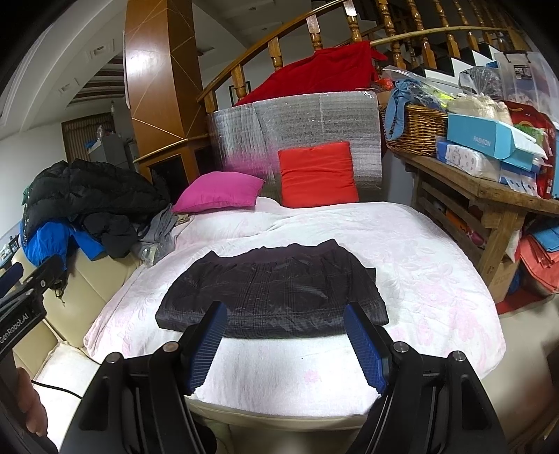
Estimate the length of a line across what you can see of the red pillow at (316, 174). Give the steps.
True size: about 39.7 cm
Edges: (280, 179), (353, 171)
Size in the image = sqrt((353 - 280)^2 + (179 - 171)^2) = 73 px
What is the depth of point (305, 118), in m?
1.05
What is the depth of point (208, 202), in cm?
87.9
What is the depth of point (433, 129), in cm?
59.8
